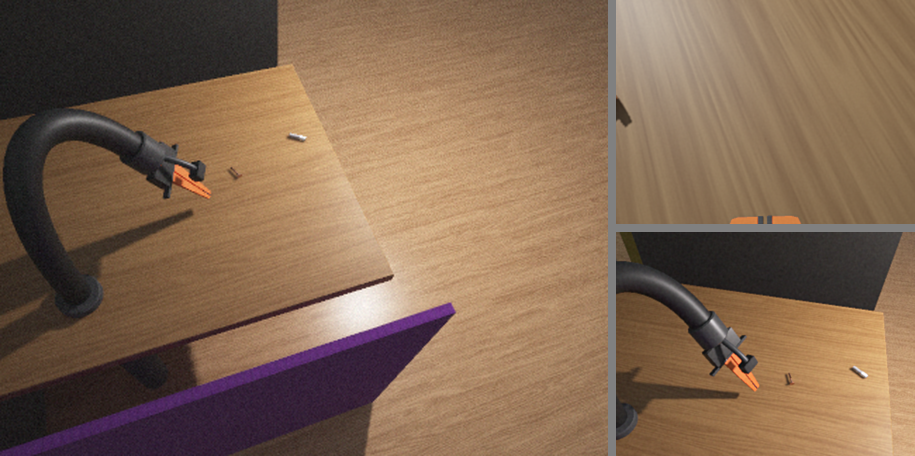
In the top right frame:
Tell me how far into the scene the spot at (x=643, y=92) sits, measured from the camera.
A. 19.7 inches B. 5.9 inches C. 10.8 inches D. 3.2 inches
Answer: B.
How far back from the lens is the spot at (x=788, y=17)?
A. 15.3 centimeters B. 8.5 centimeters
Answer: A.
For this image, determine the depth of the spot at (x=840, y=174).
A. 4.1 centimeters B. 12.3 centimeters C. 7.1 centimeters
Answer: B.
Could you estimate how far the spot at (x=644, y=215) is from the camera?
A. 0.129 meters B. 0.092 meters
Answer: A.
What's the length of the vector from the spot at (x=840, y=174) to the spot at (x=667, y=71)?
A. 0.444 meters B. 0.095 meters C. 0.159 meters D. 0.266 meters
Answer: B.
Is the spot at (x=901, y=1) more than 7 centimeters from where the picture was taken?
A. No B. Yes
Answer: B.
